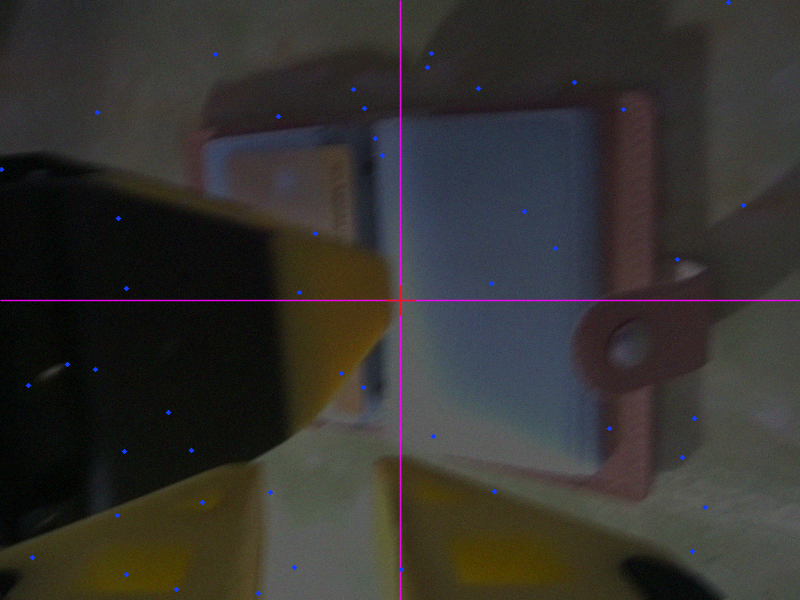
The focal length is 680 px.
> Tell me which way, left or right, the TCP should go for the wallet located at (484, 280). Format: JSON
{"value": "right"}
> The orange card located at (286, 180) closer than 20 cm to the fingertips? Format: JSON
{"value": true}
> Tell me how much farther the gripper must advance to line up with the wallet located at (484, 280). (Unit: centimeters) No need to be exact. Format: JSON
{"value_cm": 9}
